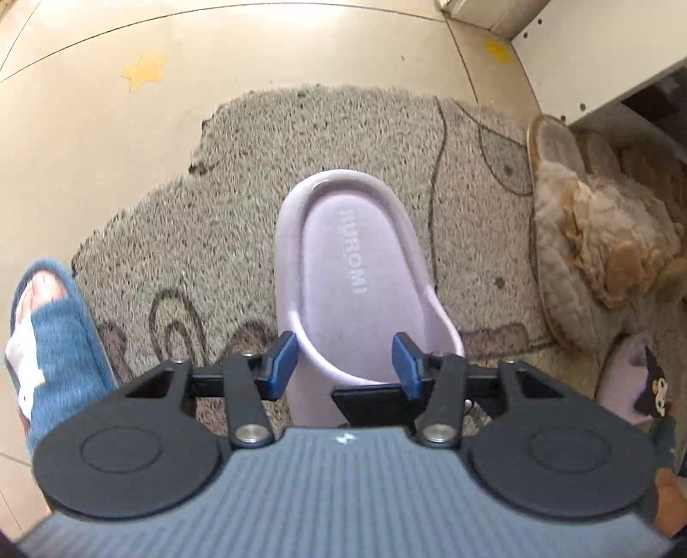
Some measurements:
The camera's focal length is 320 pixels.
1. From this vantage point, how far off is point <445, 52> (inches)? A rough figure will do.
11 inches
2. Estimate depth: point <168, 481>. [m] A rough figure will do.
0.04 metres
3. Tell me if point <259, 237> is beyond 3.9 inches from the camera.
yes
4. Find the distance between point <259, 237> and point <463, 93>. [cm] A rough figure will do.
25 centimetres
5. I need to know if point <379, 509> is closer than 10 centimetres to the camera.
yes
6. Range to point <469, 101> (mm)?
282 millimetres
